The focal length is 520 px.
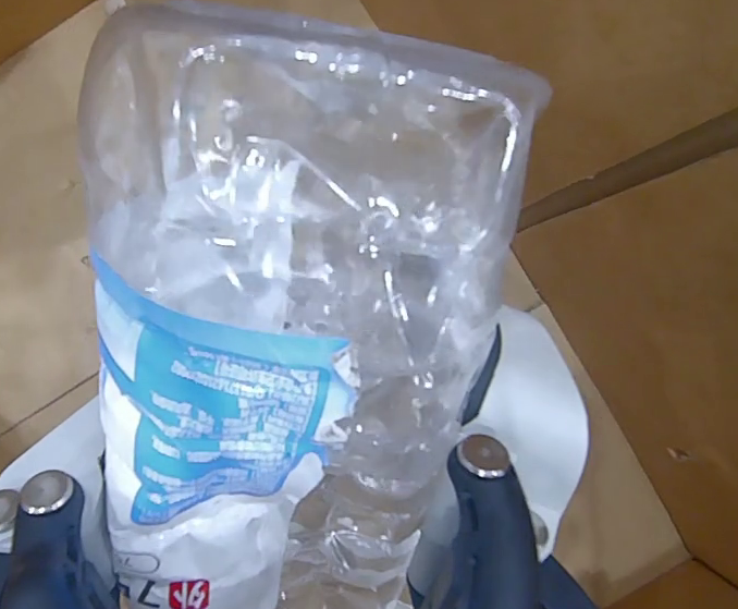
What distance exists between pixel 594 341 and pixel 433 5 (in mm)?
114

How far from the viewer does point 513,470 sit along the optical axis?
86 millimetres

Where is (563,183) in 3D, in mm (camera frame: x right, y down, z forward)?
(49, -30, 141)

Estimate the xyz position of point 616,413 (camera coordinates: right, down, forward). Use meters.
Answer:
(0.088, 0.041, 0.197)

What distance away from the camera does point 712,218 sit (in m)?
0.101

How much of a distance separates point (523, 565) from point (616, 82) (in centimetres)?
8.7

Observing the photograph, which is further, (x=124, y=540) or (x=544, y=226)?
(x=544, y=226)

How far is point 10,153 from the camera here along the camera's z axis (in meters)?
0.185

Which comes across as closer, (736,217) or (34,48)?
(736,217)

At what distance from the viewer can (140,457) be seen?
2.97 inches

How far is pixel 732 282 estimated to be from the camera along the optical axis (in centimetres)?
10.6

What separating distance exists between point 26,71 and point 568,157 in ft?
0.625

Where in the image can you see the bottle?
(303, 264)

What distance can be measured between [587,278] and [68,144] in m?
0.185

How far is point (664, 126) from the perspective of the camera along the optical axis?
9.9 cm

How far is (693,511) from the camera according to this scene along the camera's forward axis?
180mm

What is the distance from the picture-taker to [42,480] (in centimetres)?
8.0

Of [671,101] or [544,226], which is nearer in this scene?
[671,101]
